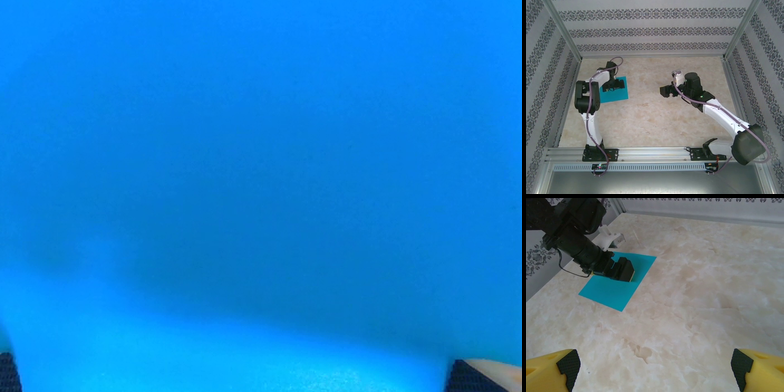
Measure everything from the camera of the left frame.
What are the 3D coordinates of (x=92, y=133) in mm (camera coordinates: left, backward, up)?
(32, -81, 12)

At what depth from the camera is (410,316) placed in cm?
9.3

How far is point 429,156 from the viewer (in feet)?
0.284

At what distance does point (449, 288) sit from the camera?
93 mm

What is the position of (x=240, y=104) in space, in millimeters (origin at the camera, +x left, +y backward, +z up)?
(4, -82, 17)

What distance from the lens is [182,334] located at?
9.1 centimetres

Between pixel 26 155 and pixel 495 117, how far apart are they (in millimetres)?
89

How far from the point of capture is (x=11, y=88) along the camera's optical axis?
7.8 centimetres

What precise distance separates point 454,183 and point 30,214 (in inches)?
3.27

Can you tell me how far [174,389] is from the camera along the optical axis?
3.65 inches

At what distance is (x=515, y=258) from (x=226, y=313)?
0.197 ft

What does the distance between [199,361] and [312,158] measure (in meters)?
0.049

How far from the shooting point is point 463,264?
0.092 meters

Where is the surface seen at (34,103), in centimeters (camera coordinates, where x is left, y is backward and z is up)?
(4.2, -7.9, 1.7)

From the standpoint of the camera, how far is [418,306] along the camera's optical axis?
93 mm

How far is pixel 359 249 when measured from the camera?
0.090m

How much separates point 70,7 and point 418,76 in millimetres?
64

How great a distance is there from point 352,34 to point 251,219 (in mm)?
38
